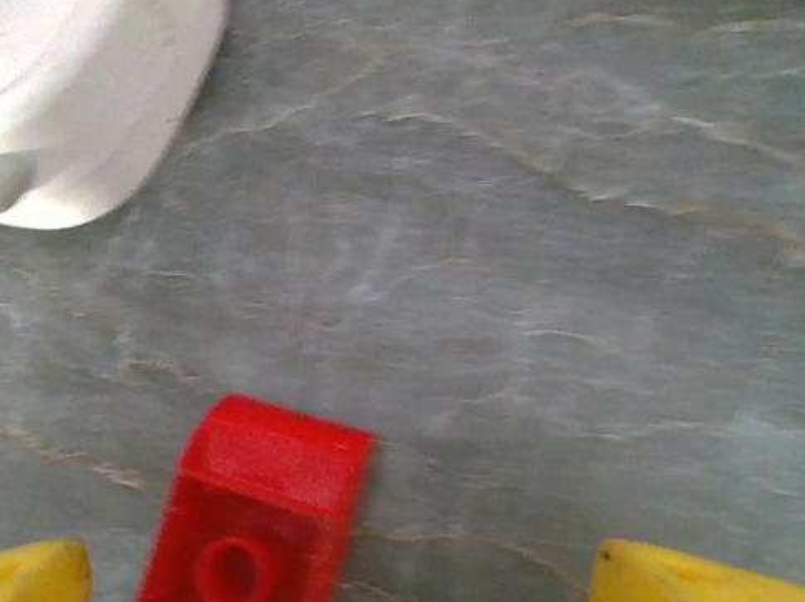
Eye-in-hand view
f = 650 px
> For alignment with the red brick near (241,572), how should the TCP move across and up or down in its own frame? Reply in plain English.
In the end effector's frame, pointing the fingers straight at the red brick near (241,572) calls for a shift of 1.9 centimeters left and 2.2 centimeters down.
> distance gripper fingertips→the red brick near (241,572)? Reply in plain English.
The gap from the gripper tips to the red brick near (241,572) is around 3.6 centimeters.
